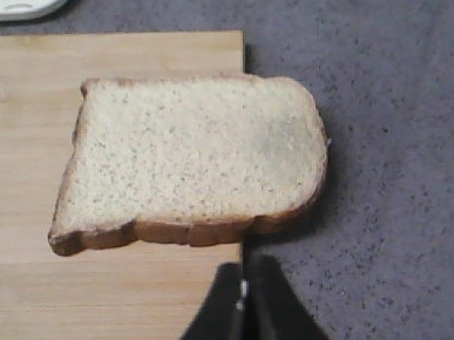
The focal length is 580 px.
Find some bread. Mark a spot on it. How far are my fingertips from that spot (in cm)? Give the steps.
Where the fingertips would meet: pixel (257, 304), depth ≈ 11.7 cm
Bread: pixel (190, 160), depth ≈ 30.2 cm
Ahead = object depth - fingertip depth = 30.2 - 11.7 = 18.5 cm
Right of the fingertips ≈ -3.0 cm
Down from the fingertips ≈ -2.5 cm
Distance = √(ahead² + right² + down²) = √(18.5² + (-3.0)² + (-2.5)²) = 18.9 cm
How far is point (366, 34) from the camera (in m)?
0.405
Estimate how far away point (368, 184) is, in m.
0.325
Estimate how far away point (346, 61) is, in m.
0.389
